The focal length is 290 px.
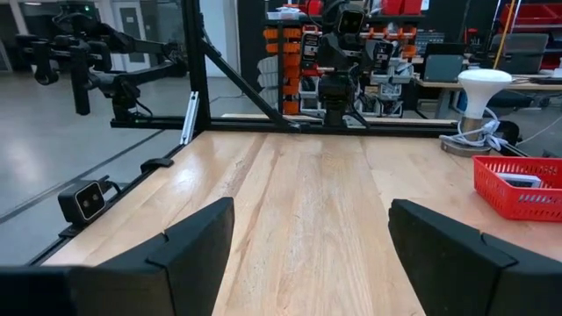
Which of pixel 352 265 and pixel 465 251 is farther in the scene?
pixel 352 265

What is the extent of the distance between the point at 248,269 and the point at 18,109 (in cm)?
417.5

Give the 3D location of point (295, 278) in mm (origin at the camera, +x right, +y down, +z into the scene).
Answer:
(13, 108, 260)

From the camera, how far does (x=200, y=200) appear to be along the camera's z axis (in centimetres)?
36.4

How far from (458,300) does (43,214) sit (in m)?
1.940

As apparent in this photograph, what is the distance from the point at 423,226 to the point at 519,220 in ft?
1.151

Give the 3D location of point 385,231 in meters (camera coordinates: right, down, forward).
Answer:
(0.116, 0.079, 0.316)

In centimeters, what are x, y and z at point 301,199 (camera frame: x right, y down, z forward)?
(2.6, 5.0, 36.7)

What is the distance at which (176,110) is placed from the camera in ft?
2.295

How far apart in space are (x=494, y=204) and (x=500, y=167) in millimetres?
82

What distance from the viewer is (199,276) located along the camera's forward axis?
0.243ft

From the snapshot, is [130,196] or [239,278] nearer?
[239,278]

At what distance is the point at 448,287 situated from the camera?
72mm

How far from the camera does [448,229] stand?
0.248ft

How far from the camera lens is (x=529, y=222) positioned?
0.330 meters

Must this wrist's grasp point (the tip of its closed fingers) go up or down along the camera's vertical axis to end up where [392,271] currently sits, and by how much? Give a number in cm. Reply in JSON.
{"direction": "down", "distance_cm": 8.6}

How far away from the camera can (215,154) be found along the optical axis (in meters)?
0.477

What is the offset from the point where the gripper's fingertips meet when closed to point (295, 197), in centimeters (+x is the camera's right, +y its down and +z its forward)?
(0.7, 2.9, 26.4)

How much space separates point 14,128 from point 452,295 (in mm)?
3701

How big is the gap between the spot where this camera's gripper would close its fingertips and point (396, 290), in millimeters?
192

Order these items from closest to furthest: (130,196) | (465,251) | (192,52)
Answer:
(465,251)
(130,196)
(192,52)

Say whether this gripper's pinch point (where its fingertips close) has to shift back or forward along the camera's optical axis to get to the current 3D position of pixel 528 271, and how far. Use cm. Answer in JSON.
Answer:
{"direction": "back", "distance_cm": 5.5}

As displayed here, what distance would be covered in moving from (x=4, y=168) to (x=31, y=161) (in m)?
0.147

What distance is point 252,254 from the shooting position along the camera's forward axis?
0.286 meters

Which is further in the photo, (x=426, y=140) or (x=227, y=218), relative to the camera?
(x=426, y=140)

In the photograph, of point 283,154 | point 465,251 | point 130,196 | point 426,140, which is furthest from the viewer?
point 426,140

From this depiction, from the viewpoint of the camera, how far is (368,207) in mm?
353
